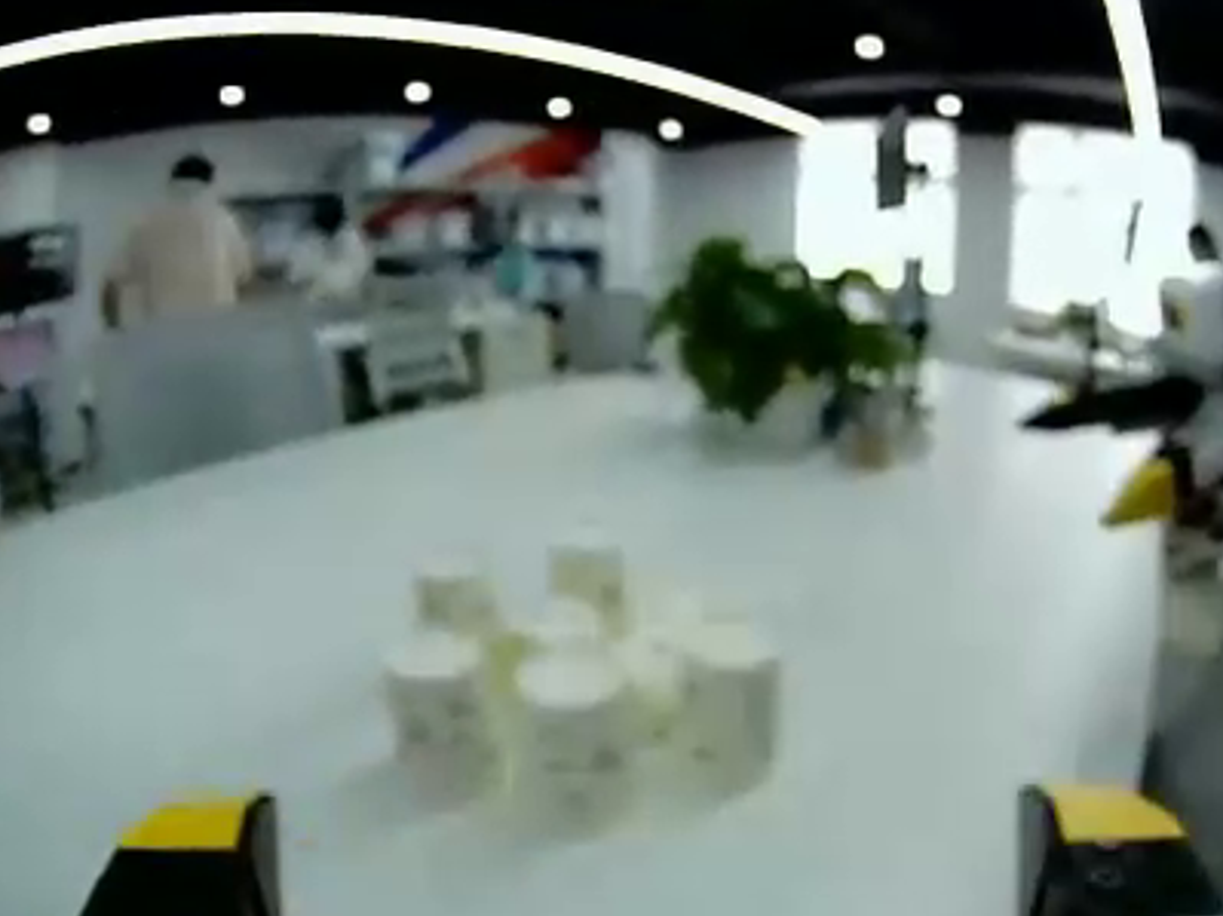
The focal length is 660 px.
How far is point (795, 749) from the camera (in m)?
0.37
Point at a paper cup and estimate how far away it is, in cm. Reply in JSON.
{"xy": [436, 709], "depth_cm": 30.9}
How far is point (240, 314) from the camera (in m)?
0.94
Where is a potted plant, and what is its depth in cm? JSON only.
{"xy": [780, 350], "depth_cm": 83.0}
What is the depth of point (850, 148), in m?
5.06
